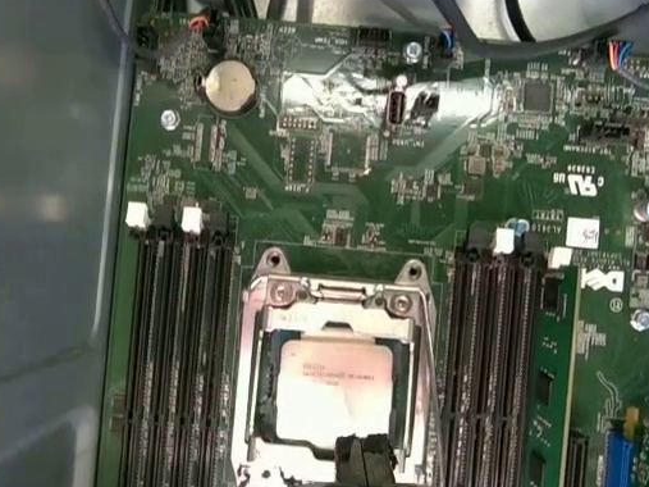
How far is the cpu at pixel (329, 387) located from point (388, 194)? 3.1 inches.
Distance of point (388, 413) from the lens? 7.6 inches.
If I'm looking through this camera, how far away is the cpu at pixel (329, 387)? 7.5 inches.
